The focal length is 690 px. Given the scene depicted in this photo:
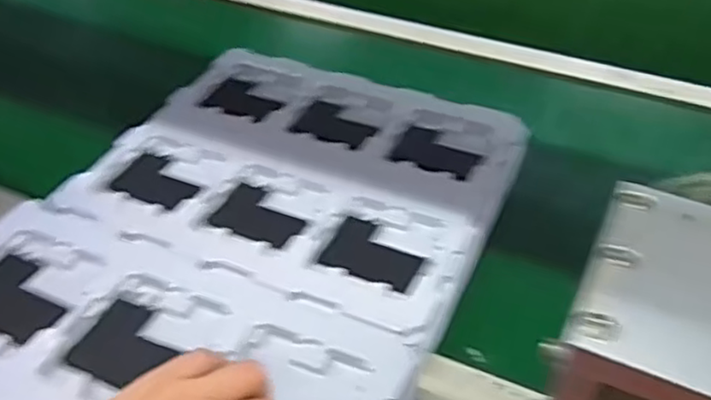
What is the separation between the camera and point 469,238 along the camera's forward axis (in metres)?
0.525

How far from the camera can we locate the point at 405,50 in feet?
3.330

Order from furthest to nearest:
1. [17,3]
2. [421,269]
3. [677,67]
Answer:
[17,3]
[677,67]
[421,269]

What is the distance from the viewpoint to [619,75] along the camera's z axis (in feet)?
2.622

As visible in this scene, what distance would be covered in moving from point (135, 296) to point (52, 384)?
7.7cm

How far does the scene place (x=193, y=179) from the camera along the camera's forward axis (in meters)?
0.580

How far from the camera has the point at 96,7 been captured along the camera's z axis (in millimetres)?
1378

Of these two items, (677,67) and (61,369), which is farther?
(677,67)

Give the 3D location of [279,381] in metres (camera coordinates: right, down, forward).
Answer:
(-0.045, 0.106, 0.403)

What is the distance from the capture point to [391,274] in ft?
1.635

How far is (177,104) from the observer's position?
2.159 feet

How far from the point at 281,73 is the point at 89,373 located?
1.276 feet

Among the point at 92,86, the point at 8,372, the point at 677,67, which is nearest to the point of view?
the point at 8,372

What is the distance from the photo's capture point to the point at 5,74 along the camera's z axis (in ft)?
4.652

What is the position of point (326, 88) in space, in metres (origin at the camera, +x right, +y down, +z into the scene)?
(-0.029, -0.112, 0.693)

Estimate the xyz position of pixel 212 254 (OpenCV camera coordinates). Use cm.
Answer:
(-10.5, 4.0, 50.5)

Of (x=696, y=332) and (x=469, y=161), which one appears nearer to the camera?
(x=696, y=332)

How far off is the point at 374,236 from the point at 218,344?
155 mm

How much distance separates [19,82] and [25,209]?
1.047 m

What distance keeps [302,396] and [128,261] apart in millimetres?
170

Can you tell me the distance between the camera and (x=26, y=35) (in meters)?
1.375

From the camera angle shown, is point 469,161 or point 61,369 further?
point 469,161

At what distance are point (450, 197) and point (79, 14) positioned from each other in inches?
42.74
